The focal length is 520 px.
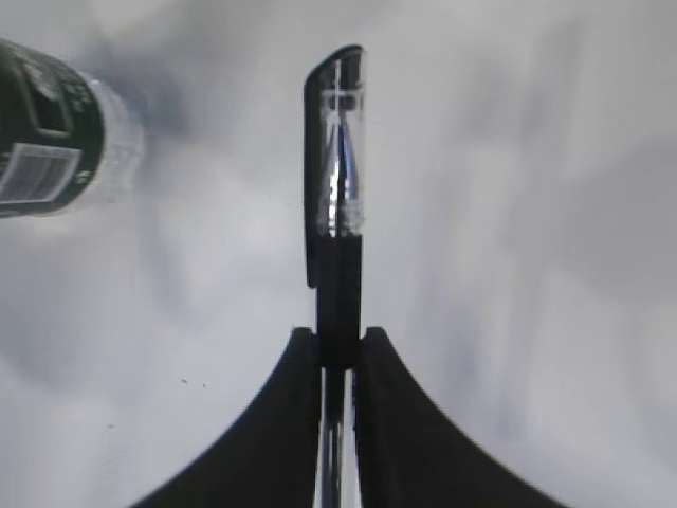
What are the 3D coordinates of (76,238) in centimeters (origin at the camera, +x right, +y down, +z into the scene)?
(-11.5, 0.2, 22.8)

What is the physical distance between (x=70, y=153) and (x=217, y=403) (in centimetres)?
12.0

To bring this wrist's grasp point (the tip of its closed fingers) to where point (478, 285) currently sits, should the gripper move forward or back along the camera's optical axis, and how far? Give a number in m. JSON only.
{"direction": "forward", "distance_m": 0.088}

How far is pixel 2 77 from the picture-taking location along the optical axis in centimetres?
14.5

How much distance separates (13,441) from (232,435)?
0.741 feet

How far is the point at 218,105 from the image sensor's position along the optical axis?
0.215m

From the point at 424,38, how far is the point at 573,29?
0.055 metres

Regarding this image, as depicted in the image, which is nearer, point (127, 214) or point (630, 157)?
point (630, 157)

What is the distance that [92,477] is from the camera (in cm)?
24.0

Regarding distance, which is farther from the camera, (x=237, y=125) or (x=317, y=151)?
(x=237, y=125)

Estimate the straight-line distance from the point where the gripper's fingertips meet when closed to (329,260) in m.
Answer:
0.024

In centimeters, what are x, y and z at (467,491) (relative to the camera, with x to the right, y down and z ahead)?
(1.5, 3.0, 6.1)

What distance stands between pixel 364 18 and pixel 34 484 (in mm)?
256

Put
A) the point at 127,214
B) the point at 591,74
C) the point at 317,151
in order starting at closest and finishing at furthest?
the point at 317,151
the point at 591,74
the point at 127,214

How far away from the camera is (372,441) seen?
0.264 ft

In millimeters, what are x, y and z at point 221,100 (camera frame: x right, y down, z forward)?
(-49, -55, 214)

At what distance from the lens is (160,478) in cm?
23.5

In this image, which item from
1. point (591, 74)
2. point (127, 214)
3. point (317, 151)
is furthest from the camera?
point (127, 214)

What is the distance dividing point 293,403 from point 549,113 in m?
0.162

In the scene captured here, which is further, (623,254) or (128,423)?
(128,423)

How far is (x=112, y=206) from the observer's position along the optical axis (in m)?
0.225

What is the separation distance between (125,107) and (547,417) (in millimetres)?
213

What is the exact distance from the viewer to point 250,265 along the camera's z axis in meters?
0.220

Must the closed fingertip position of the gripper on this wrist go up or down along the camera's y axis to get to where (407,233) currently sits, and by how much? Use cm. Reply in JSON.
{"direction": "up", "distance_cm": 2.6}

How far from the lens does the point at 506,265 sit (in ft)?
0.679

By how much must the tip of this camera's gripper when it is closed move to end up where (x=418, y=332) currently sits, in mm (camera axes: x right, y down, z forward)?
(33, 15, 93)

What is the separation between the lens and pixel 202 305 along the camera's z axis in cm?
22.4
